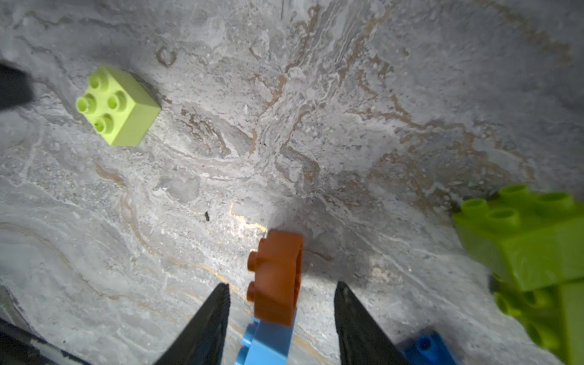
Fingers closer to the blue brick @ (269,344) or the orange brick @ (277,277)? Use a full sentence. For the orange brick @ (277,277) versus the blue brick @ (269,344), the item nearer the tool tip is the orange brick.
